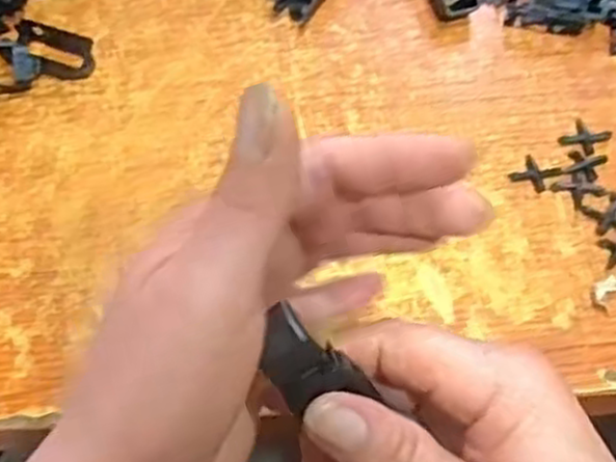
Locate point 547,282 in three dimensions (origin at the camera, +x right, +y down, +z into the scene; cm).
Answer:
(10.5, 2.4, 35.6)

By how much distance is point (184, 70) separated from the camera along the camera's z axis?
41.7cm

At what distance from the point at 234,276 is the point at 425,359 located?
0.07 metres

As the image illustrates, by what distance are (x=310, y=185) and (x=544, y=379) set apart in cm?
9.0

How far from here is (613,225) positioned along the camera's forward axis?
0.37m

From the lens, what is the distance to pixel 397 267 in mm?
359

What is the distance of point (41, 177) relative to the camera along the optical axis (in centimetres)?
37.6

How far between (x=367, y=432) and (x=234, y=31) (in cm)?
26.6

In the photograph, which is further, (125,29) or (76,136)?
(125,29)

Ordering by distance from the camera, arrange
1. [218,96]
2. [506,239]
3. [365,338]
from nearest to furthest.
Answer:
[365,338] < [506,239] < [218,96]

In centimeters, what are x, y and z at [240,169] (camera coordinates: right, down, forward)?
(-1.8, -1.6, 21.4)

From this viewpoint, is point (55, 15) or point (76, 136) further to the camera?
point (55, 15)

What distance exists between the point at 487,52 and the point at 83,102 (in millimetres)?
209

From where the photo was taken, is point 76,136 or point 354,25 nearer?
point 76,136

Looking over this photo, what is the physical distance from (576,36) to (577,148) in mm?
72

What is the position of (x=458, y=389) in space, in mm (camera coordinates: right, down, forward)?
(45, 48, 236)

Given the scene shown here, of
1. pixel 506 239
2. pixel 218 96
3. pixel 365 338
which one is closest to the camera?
pixel 365 338

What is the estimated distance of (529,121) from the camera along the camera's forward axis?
0.40 m

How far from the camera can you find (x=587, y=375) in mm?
333

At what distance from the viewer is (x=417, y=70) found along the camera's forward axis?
16.60 inches

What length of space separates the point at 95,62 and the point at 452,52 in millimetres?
185

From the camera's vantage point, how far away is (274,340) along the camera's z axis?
0.766 ft

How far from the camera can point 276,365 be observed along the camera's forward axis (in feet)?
0.77
